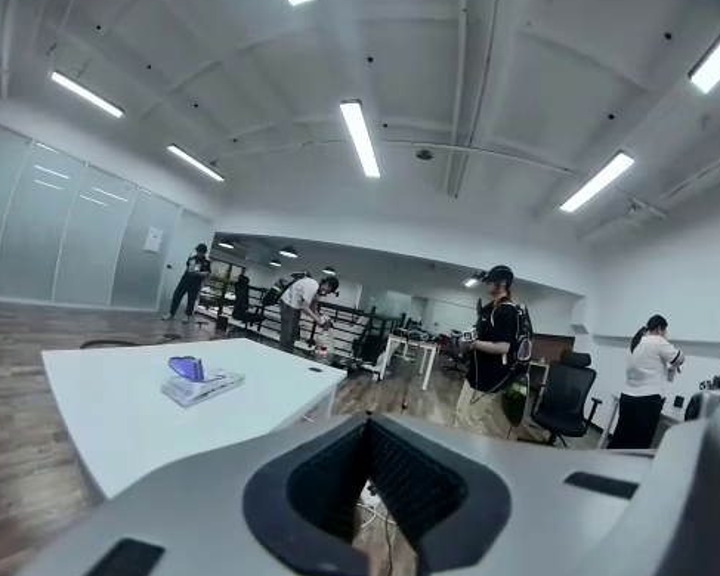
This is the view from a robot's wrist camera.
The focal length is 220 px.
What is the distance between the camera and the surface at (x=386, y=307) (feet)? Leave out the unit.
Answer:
16.6
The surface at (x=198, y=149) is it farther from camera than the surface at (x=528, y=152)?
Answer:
yes
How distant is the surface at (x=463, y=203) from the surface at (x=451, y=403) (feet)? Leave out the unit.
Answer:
10.4
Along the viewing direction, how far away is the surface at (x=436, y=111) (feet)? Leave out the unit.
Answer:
7.4
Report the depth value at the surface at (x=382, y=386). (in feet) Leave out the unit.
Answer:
9.8
